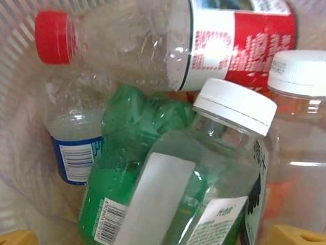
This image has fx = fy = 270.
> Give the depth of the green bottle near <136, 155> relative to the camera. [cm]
16.4 cm
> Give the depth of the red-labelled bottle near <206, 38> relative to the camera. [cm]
16.2 cm
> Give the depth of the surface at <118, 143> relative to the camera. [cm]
17.0 cm
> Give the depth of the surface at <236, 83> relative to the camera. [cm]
17.5 cm
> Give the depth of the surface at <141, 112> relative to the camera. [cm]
16.9 cm
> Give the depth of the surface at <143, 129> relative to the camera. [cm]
16.6 cm
